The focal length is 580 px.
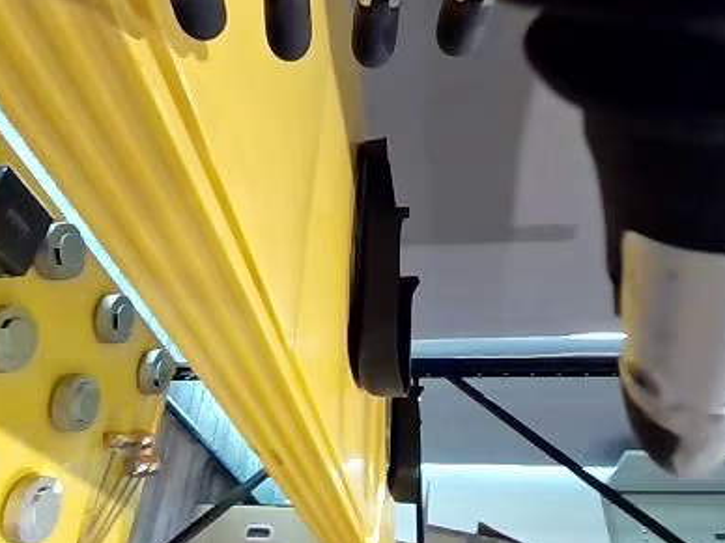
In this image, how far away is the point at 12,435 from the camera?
0.737 m

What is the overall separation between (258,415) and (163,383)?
86.7 centimetres

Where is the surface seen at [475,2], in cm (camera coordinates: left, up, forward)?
(-2.8, 6.7, 14.2)

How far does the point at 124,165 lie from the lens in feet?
0.535

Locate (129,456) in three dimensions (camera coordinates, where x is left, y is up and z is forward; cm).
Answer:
(40.5, -31.9, 100.3)

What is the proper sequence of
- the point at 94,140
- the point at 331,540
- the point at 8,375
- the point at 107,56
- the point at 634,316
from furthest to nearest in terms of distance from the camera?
the point at 8,375 > the point at 331,540 > the point at 94,140 > the point at 107,56 > the point at 634,316

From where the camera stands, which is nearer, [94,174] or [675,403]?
[675,403]

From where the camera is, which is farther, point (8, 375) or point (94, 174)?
point (8, 375)

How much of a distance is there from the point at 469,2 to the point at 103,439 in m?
0.974

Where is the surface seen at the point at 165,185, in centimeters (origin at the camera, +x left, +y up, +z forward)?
(5.9, 2.6, 16.8)

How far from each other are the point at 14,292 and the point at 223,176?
2.314 ft

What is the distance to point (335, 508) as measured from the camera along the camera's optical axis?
0.430 meters

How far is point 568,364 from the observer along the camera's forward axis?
1.200 m

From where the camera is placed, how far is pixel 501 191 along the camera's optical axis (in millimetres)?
1190

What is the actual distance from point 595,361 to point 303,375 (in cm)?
104.5

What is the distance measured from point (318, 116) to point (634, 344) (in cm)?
30.1

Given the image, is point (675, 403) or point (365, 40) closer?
point (675, 403)

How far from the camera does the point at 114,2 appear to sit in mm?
124

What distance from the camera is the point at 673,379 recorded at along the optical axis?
0.268 feet

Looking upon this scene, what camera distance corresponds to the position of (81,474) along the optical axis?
87.8cm

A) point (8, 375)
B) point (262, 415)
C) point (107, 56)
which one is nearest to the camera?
point (107, 56)

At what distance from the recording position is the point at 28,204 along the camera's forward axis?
2.331 feet

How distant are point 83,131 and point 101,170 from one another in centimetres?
1.5
